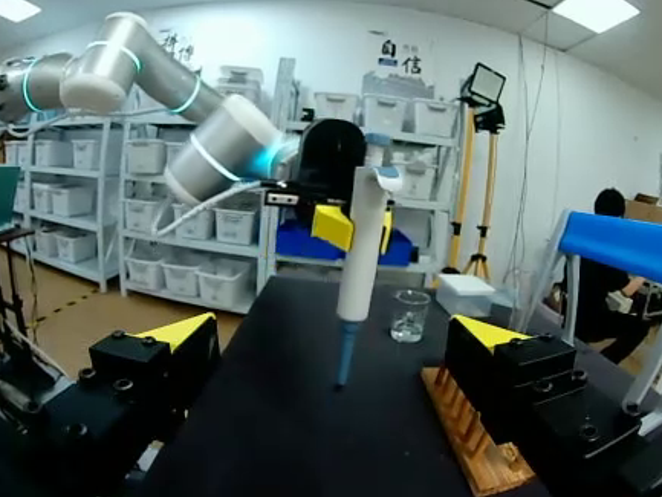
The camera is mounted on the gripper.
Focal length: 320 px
depth from camera for point (505,175)
A rough figure will do. Tell me briefly.
Answer:
Somewhere near 8 feet.
At what distance from the camera does point (393,340) appear? A rough figure will do. Tell me briefly.
Answer:
That's 2 feet.
Work out how far point (421,80) is from the camera's viewpoint. A rough figure will do. Tell me briefly.
Answer:
Maybe 7 feet.
Figure out whether point (438,228) or point (389,124) is nearer the camera. Tell me briefly.
Answer:
Pretty sure it's point (389,124).
Hey, which is nearer the camera, point (207,433) or point (283,361)? Tell me briefly.
Answer:
I'd say point (207,433).
Straight-line distance, point (389,124) to point (393,340)? A rough figure will do. Tell me briefly.
Answer:
About 6 feet apart.
